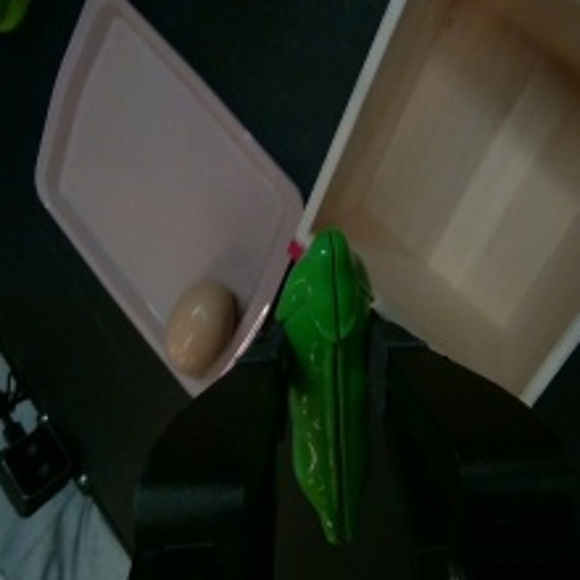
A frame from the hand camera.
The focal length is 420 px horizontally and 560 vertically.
1. distance from the surface at x=560, y=483 to the plate seen at x=141, y=141 (mm)?
Approximately 332 mm
2. The surface at x=338, y=104 — depth (mm)?
Approximately 266 mm
3. Which of the plate seen at x=141, y=141 and the open wooden box seen at x=510, y=156 is at the greater distance from the camera?
The plate
4. Report the depth value at the surface at x=293, y=114. Report lengths in mm.
Approximately 279 mm
5. Which is farther away in this picture, the surface at x=441, y=228 or the surface at x=560, y=483?
The surface at x=441, y=228
6. Estimate how far the open wooden box seen at x=510, y=156 lies from the surface at x=510, y=90 in the physical scene. Report lengths in mm.
Approximately 27 mm
7. please estimate depth for the surface at x=510, y=90
Report lengths in mm.
Approximately 223 mm
